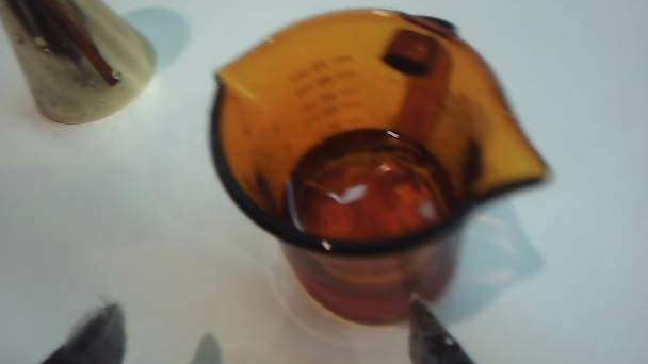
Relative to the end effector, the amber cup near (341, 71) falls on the right.
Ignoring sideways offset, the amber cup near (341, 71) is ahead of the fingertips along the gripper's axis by 2.1 inches.
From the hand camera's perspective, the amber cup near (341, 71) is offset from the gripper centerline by 1.0 inches up.
